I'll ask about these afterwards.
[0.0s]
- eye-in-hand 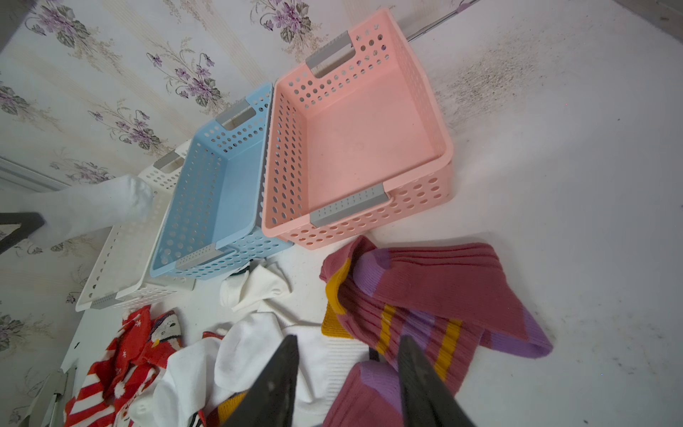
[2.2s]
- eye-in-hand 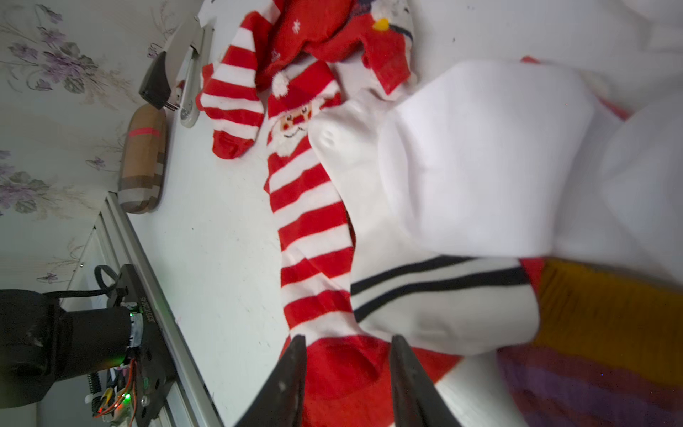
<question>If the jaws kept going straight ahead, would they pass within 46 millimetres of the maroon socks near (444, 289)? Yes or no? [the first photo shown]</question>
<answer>No.</answer>
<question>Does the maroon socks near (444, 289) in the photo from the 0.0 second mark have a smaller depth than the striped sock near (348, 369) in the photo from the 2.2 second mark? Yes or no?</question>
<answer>No.</answer>
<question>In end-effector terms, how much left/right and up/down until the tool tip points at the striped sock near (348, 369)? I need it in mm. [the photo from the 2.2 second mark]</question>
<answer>2 millimetres to the right / 52 millimetres down.</answer>
